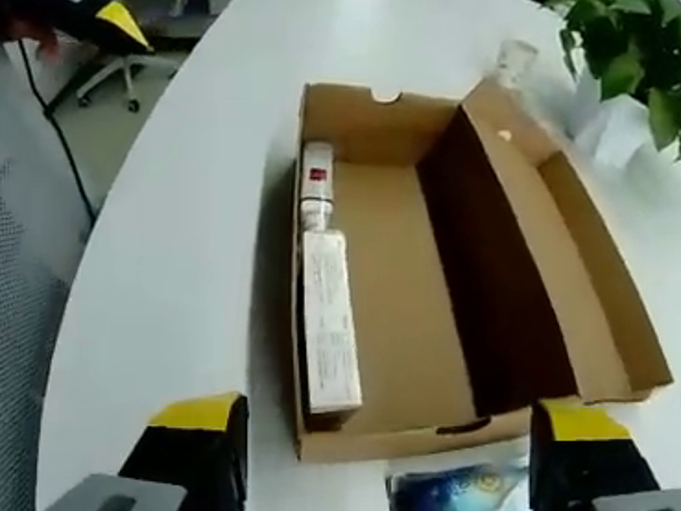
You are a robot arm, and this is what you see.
<question>The white label strip seen at (x=327, y=301) — depth? Use centimetres. Return JSON.</question>
<answer>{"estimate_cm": 22.5}</answer>
<question>What is the depth value of the spot at pixel (x=403, y=142)? Use centimetres. Return JSON.</question>
<answer>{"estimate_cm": 38.0}</answer>
<question>Can you measure the spot at pixel (x=202, y=111) to the white label strip seen at (x=327, y=301)? Use centimetres. Return JSON.</question>
<answer>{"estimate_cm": 31.8}</answer>
<question>Which of the two, the spot at pixel (x=608, y=342) or the spot at pixel (x=202, y=111), is further from the camera? Return JSON.</question>
<answer>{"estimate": "spot at pixel (x=202, y=111)"}</answer>
<question>Seen from the camera, which is farther off, the spot at pixel (x=652, y=32) or the spot at pixel (x=657, y=375)? Return JSON.</question>
<answer>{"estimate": "spot at pixel (x=652, y=32)"}</answer>
